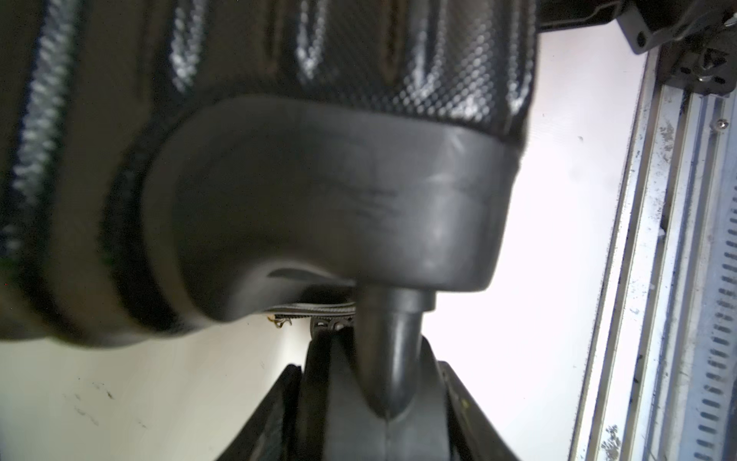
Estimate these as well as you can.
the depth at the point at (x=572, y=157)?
26.3 cm.
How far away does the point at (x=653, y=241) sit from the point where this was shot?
25.3 cm.
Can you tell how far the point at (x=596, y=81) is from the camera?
27.0 cm.
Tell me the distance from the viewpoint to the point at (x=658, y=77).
26.9 cm.
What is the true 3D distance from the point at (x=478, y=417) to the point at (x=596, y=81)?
35.3 cm.
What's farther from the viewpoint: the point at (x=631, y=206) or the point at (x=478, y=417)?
The point at (x=631, y=206).
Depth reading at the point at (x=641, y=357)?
24.3 cm.
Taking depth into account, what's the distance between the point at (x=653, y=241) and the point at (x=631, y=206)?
3.8 cm.
